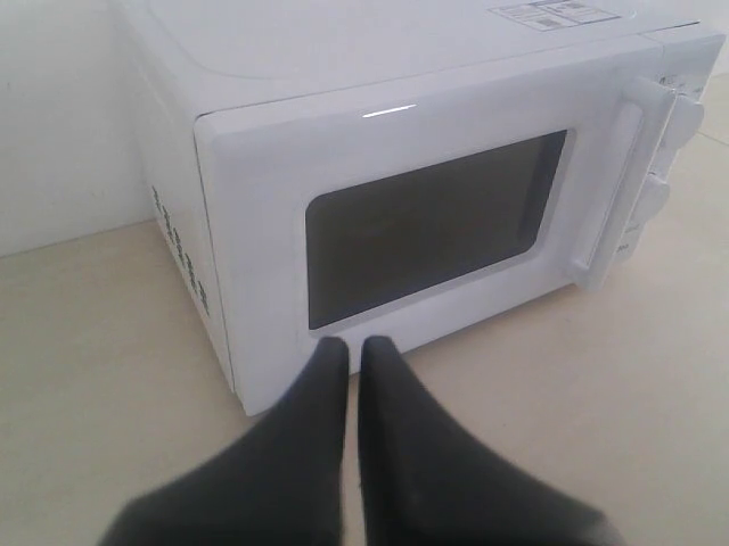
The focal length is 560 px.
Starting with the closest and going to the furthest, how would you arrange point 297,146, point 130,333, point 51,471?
point 297,146 → point 51,471 → point 130,333

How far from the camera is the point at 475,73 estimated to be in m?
0.363

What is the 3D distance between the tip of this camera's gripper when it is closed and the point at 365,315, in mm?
314

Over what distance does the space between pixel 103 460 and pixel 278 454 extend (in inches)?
16.69

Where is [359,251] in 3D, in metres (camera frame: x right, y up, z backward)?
(-0.002, -0.003, -0.388)

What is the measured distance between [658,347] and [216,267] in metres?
0.409

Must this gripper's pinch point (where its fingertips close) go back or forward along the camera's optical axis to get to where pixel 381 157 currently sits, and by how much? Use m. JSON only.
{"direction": "forward", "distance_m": 0.223}

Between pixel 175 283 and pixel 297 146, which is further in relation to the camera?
pixel 175 283

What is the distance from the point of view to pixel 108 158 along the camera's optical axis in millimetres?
588

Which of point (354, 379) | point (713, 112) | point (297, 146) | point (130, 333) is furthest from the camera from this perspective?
point (713, 112)

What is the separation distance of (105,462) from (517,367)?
345 millimetres

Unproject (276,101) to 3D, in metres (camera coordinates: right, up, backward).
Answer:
(-0.049, 0.083, -0.320)

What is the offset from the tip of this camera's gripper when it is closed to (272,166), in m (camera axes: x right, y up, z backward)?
(-0.051, 0.077, -0.192)

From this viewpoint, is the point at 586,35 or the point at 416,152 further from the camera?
the point at 586,35

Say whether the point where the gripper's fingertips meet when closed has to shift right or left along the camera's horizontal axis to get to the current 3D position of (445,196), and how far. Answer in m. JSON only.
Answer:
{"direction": "right", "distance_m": 0.058}

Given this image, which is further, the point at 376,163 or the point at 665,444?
the point at 665,444

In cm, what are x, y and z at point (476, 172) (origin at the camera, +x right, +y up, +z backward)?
(8.2, 5.4, -40.2)

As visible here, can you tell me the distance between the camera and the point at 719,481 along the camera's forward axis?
419 millimetres

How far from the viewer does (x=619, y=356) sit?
51.4cm

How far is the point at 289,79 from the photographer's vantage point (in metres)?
0.347

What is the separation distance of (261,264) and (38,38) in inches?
12.94

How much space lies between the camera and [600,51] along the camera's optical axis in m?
0.408

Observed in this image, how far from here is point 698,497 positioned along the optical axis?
0.409m

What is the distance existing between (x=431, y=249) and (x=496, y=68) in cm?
13.8

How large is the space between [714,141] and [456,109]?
69.0 cm

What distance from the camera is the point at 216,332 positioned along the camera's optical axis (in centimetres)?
43.5

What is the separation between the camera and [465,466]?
0.067 m
